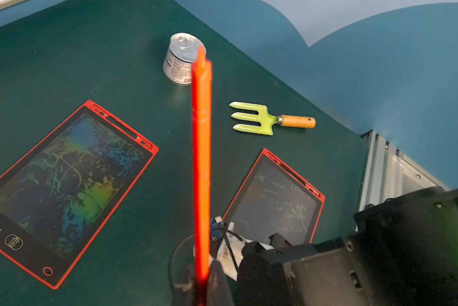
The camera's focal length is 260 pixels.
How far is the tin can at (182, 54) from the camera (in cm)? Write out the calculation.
Actual span ~ 9.1 cm
Edge pixels: (171, 80), (191, 35)
Span in pixels = sqrt((191 - 171)**2 + (80 - 35)**2) = 49 px
Depth = focal length * actual span / span in pixels = 260 * 9.1 / 49 = 48.3 cm
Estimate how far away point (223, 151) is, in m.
0.46
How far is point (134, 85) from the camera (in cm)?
47.2
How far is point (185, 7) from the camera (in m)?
0.68
